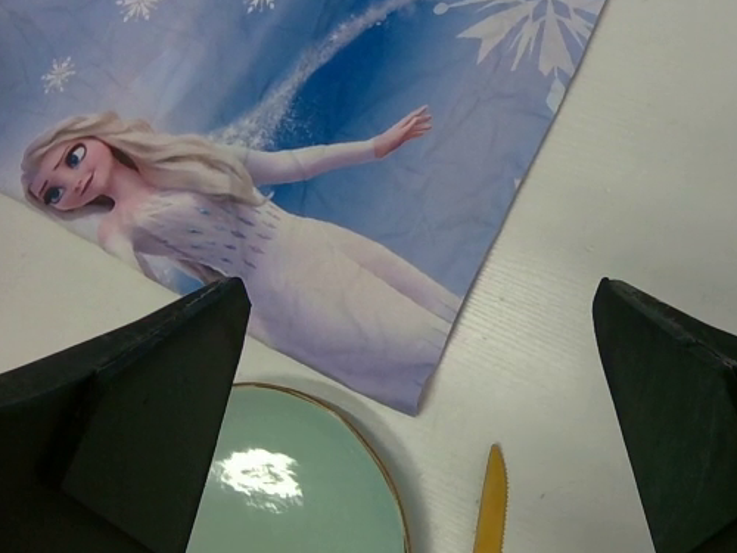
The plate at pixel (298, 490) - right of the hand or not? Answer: no
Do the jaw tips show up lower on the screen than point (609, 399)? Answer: No.
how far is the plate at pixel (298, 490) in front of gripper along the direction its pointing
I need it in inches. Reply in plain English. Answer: 0.7 inches from the fingertips.
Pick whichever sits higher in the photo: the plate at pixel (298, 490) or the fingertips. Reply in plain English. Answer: In the photo, the fingertips appear higher than the plate at pixel (298, 490).
